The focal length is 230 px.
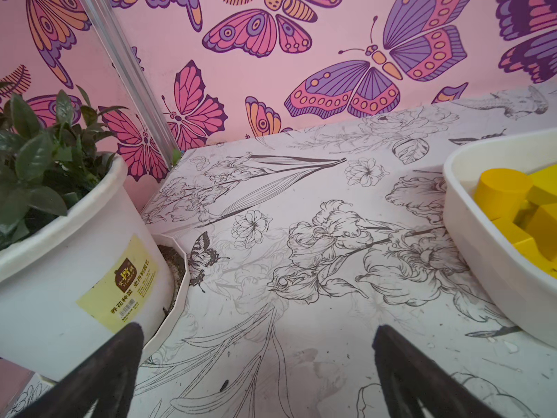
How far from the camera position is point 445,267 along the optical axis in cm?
22.3

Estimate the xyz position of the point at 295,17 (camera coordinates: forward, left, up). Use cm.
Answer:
(39.9, -2.8, 30.6)

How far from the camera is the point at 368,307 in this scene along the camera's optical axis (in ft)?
0.69

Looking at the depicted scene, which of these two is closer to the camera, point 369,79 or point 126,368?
point 126,368

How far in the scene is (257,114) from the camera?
1.640ft

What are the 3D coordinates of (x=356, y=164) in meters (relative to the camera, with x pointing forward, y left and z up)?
(0.359, -0.114, 0.062)

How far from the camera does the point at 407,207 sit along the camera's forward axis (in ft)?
0.93

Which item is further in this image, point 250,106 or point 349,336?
point 250,106

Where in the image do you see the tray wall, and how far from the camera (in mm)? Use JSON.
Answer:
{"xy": [500, 261], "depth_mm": 160}

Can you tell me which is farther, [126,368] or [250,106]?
[250,106]

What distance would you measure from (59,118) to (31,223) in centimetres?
8.1

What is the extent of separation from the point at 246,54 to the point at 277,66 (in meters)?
0.06

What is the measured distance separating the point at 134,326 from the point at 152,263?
5.53 inches

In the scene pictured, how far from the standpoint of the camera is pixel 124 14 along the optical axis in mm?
407

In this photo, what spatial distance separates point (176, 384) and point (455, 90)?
586 mm

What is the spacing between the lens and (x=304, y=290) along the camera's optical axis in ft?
0.76

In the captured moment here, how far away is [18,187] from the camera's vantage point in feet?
0.38

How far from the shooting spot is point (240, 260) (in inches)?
10.72
